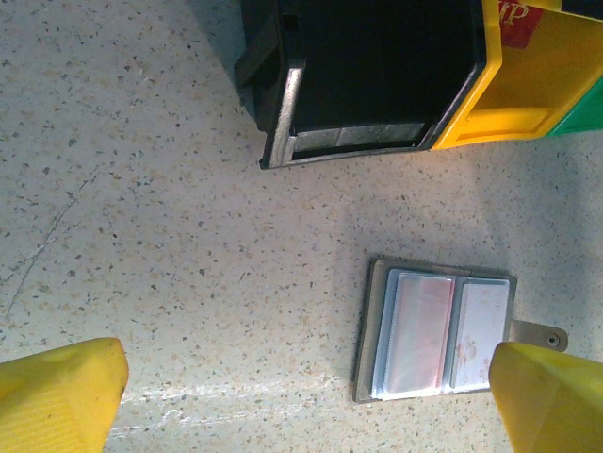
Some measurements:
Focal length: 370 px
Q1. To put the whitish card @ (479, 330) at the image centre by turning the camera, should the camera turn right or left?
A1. right

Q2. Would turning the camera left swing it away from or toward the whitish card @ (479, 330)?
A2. away from

